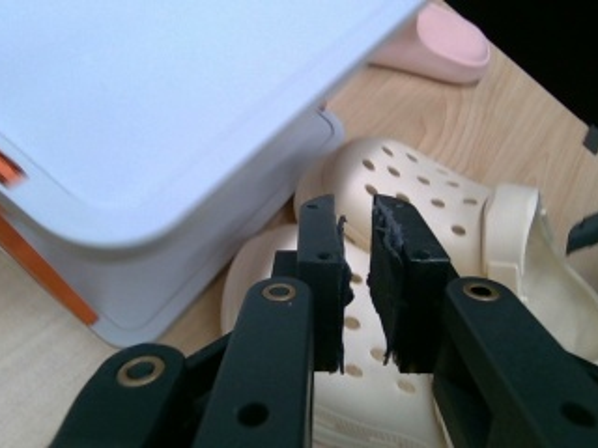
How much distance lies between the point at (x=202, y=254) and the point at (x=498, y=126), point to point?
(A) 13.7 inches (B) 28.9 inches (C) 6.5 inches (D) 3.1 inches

(A) 13.7 inches

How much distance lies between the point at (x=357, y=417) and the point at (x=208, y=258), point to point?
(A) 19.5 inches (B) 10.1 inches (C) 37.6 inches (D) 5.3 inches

(D) 5.3 inches

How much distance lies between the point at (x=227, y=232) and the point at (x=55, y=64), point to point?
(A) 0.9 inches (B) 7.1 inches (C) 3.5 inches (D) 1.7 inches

(B) 7.1 inches

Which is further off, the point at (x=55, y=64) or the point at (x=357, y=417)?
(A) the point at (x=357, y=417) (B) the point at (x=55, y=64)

(A) the point at (x=357, y=417)

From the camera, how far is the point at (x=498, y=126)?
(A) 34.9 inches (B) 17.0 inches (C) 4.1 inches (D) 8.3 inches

(B) 17.0 inches

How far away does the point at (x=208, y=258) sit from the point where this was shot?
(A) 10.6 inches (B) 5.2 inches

(A) 10.6 inches

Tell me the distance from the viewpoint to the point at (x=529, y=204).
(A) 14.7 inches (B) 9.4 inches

(B) 9.4 inches

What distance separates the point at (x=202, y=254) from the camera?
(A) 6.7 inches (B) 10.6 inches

(B) 10.6 inches

